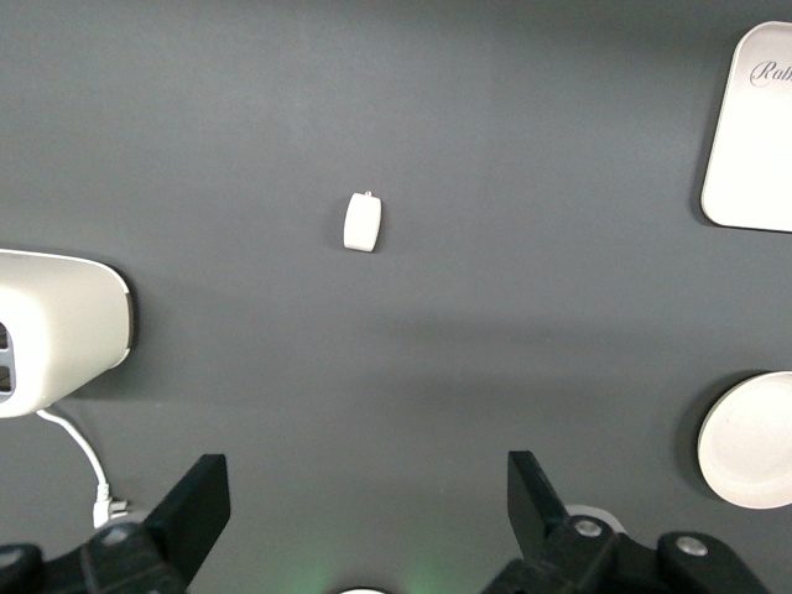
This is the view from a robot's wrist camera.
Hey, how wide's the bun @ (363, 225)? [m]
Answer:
Approx. 0.04 m
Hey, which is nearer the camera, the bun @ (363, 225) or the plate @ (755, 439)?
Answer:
The bun
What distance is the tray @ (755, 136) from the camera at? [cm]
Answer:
Approx. 55 cm
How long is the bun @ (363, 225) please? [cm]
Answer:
Approx. 7 cm
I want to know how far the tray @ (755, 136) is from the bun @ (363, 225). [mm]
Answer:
Approx. 465 mm
